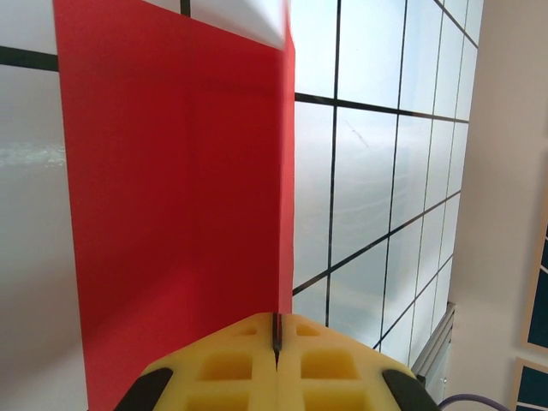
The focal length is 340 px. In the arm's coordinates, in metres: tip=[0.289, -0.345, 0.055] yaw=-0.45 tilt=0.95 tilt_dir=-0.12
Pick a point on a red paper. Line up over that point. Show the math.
Red paper: at (171, 213)
Going straight down, the gripper lands at: (176, 289)
Error right in the picture: about 0.000 m
Error up in the picture: about 0.028 m
Picture right, in the arm's axes = (cos(yaw), sin(yaw)) = (cos(-0.45), sin(-0.45)) = (0.900, -0.435)
Picture up, in the arm's axes = (-sin(yaw), cos(yaw)) = (0.435, 0.900)
Move = error right * picture right + error up * picture up = 0.000 * (0.900, -0.435) + 0.028 * (0.435, 0.900) = (0.012, 0.025) m
Goal = tip + move = (0.289, -0.345) + (0.012, 0.025) = (0.301, -0.320) m
Length of the move = sqrt(0.012^2 + 0.025^2) = 0.028 m
Lined up already (within 0.02 m)? 0.028 >= 0.02, so no
